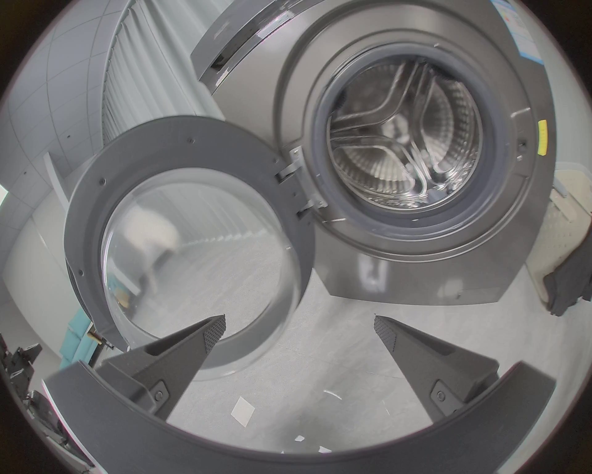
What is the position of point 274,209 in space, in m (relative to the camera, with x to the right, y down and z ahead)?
(-0.036, -0.045, 0.259)

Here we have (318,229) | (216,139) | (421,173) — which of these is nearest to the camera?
(216,139)

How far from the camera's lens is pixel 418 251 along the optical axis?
0.289m

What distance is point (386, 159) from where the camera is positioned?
0.443 m

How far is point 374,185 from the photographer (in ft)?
1.636

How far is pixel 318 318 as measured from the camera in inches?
22.28

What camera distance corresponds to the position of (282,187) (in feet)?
0.848

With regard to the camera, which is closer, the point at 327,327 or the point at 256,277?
the point at 327,327

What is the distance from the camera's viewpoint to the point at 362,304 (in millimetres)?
523

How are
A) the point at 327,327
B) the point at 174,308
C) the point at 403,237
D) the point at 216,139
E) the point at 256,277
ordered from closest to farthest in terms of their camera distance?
the point at 216,139
the point at 403,237
the point at 327,327
the point at 256,277
the point at 174,308

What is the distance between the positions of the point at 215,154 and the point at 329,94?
0.181 metres

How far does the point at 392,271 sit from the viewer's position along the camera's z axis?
35.8 centimetres

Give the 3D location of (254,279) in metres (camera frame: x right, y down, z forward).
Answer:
(-0.249, 0.256, 0.931)

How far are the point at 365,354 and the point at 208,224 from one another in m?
1.805

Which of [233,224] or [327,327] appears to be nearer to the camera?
[327,327]

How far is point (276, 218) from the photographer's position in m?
0.261

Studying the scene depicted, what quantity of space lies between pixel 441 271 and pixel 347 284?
0.272m

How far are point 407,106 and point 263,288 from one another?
963 mm

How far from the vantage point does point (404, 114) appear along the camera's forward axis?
12.85 inches

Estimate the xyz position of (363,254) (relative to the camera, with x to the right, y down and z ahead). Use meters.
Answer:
(0.161, 0.041, 0.363)

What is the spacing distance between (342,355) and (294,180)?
0.513 meters

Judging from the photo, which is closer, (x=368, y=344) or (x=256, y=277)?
(x=368, y=344)

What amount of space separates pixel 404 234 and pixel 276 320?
0.296 meters
